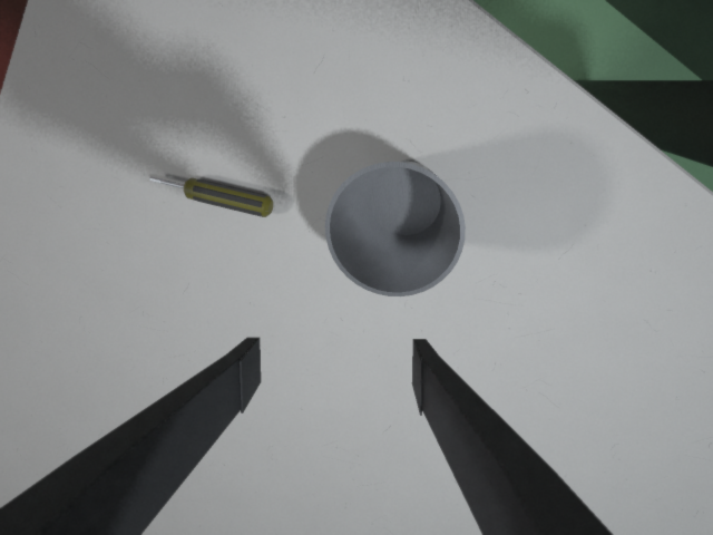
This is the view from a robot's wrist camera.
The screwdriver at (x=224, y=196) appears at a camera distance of 37.2 cm.
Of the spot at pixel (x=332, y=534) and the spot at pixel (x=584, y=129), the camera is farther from the spot at pixel (x=332, y=534).
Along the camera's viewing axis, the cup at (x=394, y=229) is 37.2 cm out.
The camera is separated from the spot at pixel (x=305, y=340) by 43.0 cm.
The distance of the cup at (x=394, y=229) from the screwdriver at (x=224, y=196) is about 13.8 cm.
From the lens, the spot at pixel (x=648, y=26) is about 102.7 cm away.
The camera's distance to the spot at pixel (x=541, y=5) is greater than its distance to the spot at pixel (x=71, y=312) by 62.7 cm.
